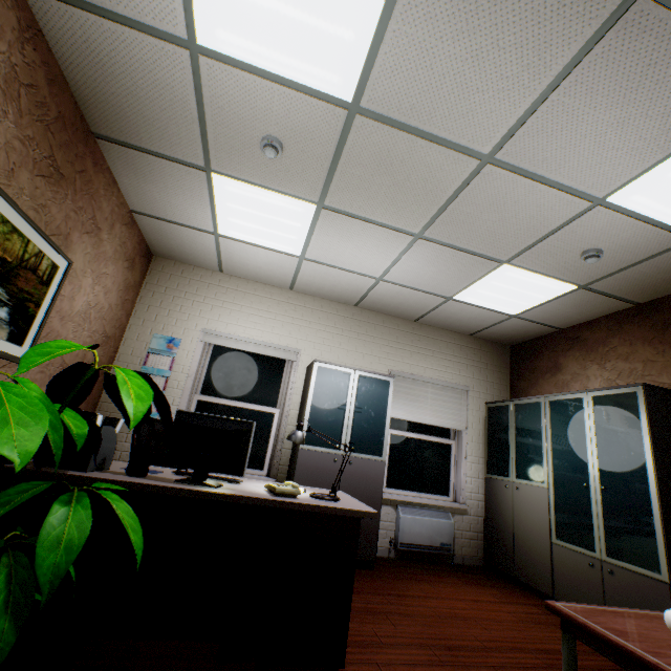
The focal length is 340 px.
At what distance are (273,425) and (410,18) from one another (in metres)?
4.13

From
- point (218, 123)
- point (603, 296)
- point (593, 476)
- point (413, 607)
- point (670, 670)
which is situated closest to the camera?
point (670, 670)

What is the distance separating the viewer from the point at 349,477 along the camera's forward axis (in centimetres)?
392

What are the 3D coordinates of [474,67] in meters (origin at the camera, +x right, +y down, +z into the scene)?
(0.77, -1.48, 1.85)

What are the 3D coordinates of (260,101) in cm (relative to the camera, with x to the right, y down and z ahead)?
(-50, -155, 222)

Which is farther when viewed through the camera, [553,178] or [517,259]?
[517,259]

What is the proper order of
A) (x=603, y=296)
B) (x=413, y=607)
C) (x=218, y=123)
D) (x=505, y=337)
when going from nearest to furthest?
(x=218, y=123) → (x=413, y=607) → (x=603, y=296) → (x=505, y=337)

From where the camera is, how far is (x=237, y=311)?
15.3 ft

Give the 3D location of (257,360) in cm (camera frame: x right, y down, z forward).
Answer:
(-110, 35, 473)

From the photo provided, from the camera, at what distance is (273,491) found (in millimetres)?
2178

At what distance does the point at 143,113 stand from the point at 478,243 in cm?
301

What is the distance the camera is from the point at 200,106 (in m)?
2.34

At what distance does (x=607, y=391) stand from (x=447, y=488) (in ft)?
8.18

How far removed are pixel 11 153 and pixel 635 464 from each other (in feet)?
17.3

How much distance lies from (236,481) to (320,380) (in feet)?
6.42

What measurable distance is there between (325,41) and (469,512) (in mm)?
5406

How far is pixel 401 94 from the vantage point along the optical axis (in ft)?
6.72

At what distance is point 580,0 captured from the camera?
1529 mm

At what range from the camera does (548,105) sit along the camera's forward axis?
1.97 m

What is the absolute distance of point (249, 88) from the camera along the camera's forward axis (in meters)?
2.15

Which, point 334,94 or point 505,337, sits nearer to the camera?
point 334,94

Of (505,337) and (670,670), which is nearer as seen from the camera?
(670,670)

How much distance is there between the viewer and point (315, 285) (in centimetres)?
468
